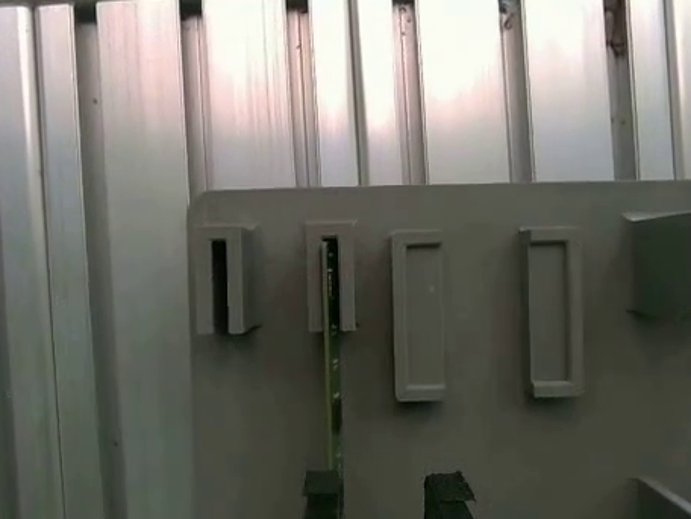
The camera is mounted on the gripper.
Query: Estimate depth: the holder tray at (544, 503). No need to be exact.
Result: The holder tray at (544, 503) has a depth from the camera of 8 inches.
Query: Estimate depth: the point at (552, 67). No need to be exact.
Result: The point at (552, 67) has a depth from the camera of 9 inches.
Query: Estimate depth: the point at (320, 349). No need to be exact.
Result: The point at (320, 349) has a depth from the camera of 8 inches.
